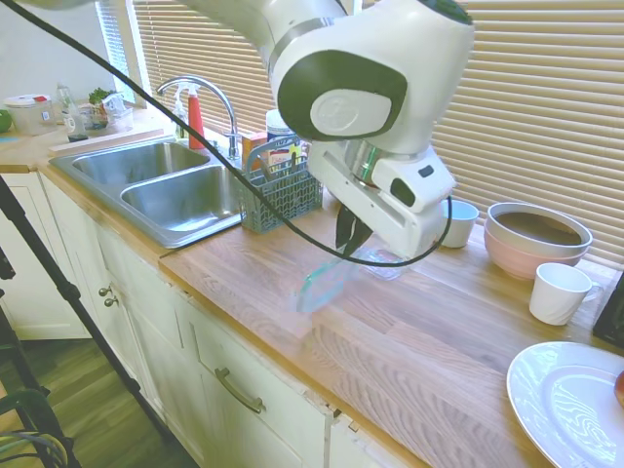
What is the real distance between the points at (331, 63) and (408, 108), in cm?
9.0
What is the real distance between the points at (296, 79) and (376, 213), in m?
0.204
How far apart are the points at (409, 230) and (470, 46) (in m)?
0.189
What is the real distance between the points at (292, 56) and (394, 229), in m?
0.226
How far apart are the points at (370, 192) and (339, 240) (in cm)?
11.6
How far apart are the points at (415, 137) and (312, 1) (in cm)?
15.7
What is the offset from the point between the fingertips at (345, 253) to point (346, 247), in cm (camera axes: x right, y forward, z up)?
-0.1, -2.8, 1.0
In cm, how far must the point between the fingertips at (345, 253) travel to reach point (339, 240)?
3.1
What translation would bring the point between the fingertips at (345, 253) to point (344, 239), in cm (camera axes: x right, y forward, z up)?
-0.4, -3.2, 2.1
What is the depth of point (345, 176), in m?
0.473
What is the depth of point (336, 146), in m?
0.463
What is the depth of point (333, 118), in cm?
31.9
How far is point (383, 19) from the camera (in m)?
0.300
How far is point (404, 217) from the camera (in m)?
0.428
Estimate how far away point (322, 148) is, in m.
0.485
